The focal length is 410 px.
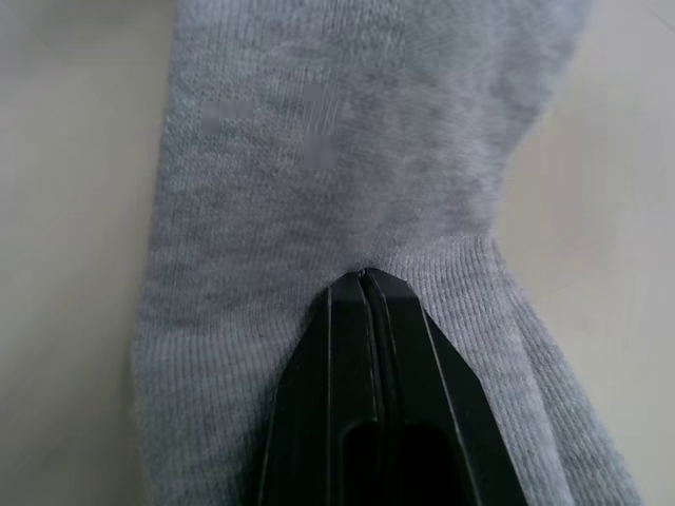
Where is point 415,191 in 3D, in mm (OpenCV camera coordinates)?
(17, -13, 91)

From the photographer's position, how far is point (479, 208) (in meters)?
0.10

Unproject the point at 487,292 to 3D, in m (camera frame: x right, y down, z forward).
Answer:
(0.034, 0.009, 0.095)

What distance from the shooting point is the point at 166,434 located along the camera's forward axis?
66 millimetres

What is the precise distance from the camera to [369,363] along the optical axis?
63 millimetres

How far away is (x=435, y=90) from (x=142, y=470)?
0.09m

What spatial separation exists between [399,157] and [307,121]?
2.1 centimetres

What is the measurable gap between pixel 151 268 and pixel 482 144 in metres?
0.08

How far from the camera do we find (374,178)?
8.6cm

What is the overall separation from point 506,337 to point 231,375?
57 millimetres

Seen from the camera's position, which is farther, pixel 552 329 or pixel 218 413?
pixel 552 329

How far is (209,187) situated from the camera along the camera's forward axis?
0.08 m

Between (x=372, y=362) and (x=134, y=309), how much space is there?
4.5 cm

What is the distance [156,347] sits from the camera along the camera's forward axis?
0.240ft

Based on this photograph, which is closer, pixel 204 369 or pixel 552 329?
pixel 204 369

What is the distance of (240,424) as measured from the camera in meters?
0.07

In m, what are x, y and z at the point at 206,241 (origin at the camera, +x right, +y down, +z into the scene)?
(-0.025, -0.002, 0.077)

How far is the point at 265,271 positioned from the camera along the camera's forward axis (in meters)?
0.08

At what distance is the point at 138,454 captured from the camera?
0.219ft

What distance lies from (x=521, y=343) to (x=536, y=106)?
0.06 metres
